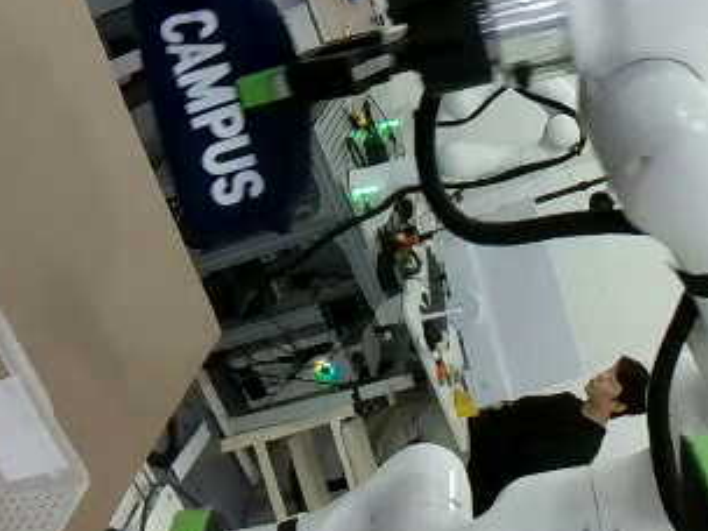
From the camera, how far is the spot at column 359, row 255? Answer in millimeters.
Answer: 2398 mm
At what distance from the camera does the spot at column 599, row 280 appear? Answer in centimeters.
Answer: 381.1 cm
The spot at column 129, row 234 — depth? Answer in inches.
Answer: 34.9 in
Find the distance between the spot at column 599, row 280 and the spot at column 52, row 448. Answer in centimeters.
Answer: 349.4 cm
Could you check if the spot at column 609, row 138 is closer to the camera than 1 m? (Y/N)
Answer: Y
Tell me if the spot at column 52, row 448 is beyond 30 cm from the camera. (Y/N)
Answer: Y
